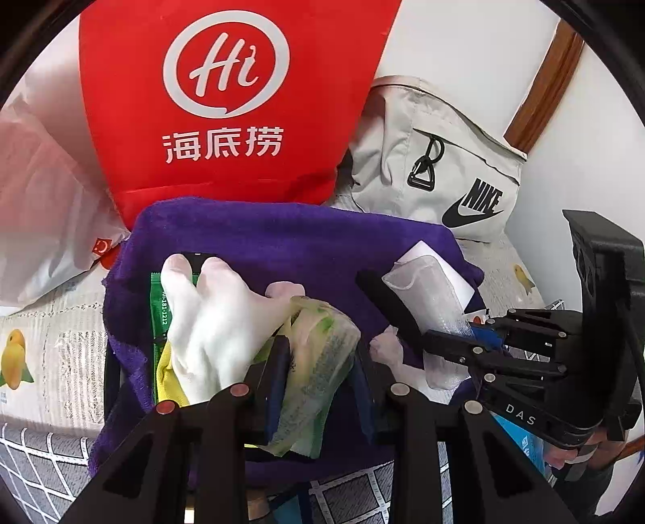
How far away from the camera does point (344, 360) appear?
0.329 ft

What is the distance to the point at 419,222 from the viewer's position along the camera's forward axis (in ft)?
0.851

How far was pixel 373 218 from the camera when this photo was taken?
24.2 centimetres

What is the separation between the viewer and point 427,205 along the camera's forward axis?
0.256 metres

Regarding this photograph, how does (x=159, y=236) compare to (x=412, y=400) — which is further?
(x=159, y=236)

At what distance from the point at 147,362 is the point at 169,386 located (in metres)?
0.045

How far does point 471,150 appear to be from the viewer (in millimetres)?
227

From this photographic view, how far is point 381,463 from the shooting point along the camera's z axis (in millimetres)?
121

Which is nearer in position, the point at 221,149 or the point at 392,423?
the point at 392,423

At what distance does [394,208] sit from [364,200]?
0.132 ft

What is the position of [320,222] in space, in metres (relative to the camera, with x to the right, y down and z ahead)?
(0.002, -0.054, 0.229)

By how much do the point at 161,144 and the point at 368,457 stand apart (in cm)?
26.2

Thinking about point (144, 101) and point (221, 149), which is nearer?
point (144, 101)

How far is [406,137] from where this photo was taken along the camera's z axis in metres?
0.223

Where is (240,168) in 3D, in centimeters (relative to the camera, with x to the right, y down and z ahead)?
(-6.6, -9.4, 18.8)

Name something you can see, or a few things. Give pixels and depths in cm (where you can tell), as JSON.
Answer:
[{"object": "white glove", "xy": [214, 315], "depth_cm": 11.4}, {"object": "white mesh net pouch", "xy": [427, 294]}, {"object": "pale green wipes packet", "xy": [319, 355], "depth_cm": 9.5}, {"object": "beige Nike bag", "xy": [435, 161], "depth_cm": 22.9}, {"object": "purple towel", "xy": [290, 238], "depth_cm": 23.1}, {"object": "white plastic bag", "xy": [40, 194]}]

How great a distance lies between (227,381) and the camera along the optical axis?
10.8 cm

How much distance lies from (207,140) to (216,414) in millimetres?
182
